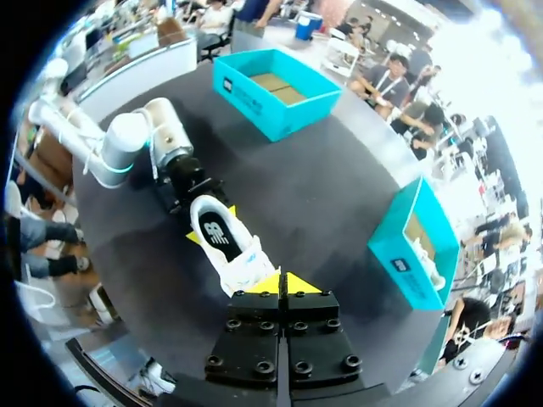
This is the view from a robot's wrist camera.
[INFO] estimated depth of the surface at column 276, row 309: 0.072 m.
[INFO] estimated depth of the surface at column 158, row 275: 0.309 m.
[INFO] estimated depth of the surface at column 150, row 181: 0.372 m.
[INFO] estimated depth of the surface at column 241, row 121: 0.511 m.
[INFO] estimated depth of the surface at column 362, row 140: 0.654 m.
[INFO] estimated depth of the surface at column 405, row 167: 0.695 m.
